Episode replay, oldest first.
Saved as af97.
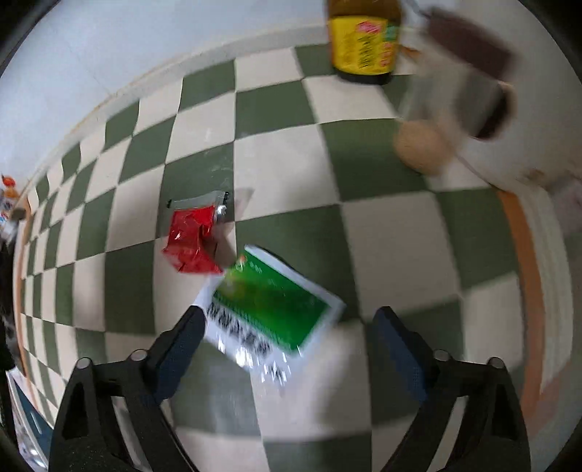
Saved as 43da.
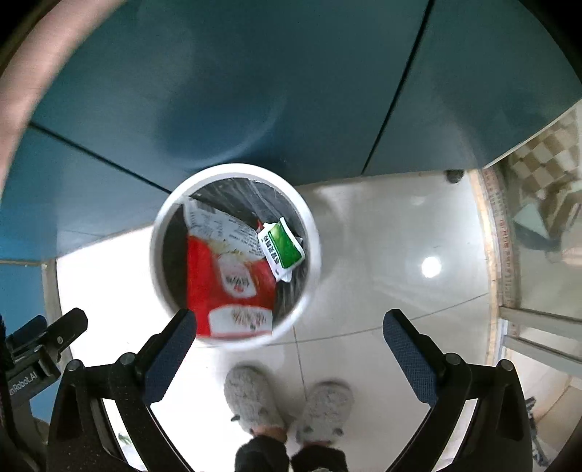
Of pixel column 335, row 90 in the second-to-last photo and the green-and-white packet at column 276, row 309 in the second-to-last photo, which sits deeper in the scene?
pixel column 335, row 90 in the second-to-last photo

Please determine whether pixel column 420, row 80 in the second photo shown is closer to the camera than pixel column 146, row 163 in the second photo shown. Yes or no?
yes

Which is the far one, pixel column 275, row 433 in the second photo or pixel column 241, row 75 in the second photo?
pixel column 275, row 433 in the second photo

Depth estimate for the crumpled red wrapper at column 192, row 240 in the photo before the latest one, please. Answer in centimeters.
15.7 cm

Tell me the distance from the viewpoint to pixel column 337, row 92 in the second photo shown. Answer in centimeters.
17.2 cm

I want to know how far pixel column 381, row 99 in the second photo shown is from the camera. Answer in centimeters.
18.0 cm

